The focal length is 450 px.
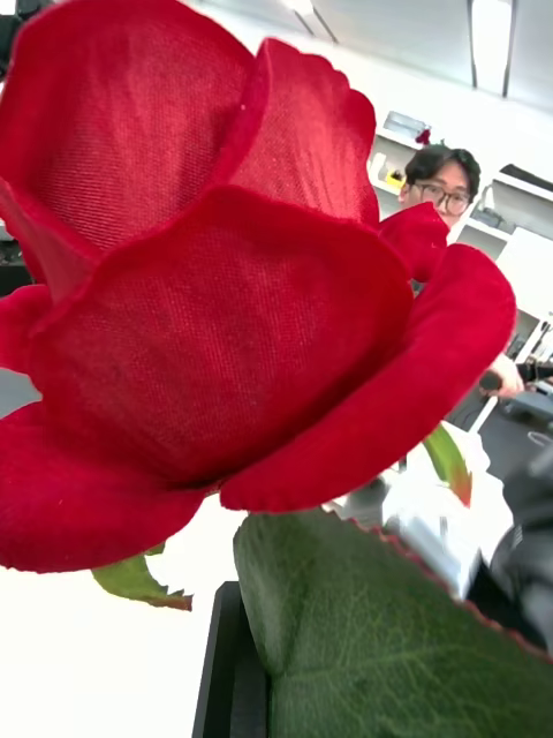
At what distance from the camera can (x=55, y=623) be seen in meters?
0.382

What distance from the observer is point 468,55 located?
4.243 metres

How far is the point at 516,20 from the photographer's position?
11.726 ft

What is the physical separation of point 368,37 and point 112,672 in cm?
583.5

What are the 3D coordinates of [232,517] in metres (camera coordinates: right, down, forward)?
(-0.053, 0.187, 0.571)

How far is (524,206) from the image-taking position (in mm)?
4610

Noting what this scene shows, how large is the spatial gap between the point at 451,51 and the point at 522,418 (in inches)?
139.82

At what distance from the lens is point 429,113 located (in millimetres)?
4871

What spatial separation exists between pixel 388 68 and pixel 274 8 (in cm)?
147.1

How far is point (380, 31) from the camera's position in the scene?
451.2cm

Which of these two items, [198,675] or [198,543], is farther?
[198,543]

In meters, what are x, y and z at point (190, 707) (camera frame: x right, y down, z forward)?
(-0.068, 0.276, 0.364)

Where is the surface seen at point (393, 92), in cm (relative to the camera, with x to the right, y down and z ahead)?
(132.2, -306.4, 495.4)

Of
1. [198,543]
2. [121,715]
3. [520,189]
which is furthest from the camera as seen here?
[520,189]

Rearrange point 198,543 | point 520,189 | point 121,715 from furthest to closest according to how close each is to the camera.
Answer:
point 520,189, point 198,543, point 121,715

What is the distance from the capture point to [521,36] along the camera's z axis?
12.192 feet

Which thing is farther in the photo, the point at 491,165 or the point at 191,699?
the point at 491,165

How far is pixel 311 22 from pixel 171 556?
602.9cm

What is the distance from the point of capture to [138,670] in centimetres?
37.4

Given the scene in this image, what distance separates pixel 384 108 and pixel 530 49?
5.082 feet

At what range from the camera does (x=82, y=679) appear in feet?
1.158

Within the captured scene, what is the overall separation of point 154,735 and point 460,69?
569.8 cm
